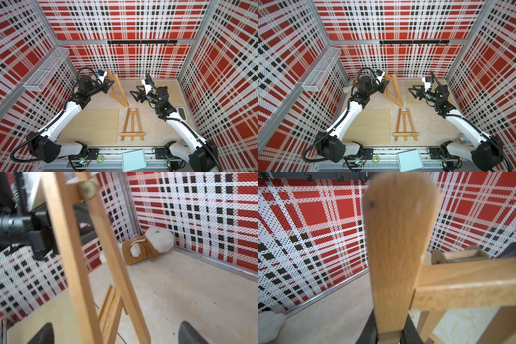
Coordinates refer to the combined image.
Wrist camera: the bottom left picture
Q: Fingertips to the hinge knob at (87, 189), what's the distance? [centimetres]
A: 13.1 centimetres, roughly.
